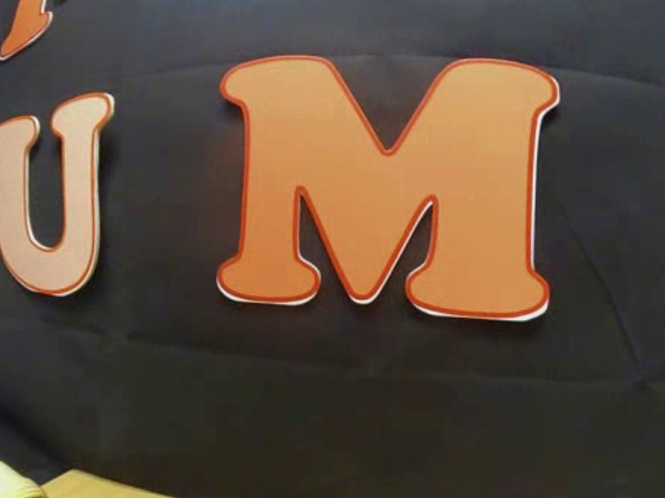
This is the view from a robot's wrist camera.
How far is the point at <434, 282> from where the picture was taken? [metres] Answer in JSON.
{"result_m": 0.461}

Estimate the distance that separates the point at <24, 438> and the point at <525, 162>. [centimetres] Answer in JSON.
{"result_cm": 87.3}

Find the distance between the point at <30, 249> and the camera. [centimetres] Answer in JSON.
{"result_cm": 56.5}

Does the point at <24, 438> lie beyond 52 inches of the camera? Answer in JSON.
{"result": false}

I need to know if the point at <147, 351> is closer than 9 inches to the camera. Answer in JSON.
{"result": false}

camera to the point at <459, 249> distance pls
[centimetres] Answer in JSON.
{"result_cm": 45.3}

